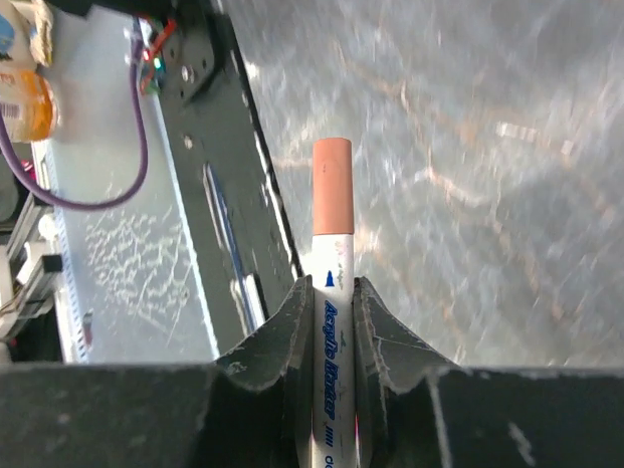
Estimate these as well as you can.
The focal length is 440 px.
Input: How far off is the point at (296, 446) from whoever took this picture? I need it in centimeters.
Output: 7.1
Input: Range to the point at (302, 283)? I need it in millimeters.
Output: 135
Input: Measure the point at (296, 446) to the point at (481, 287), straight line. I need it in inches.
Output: 5.7
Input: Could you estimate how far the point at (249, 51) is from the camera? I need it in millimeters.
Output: 315
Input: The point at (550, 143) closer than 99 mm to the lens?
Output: no
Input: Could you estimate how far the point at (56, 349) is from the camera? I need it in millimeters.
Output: 774
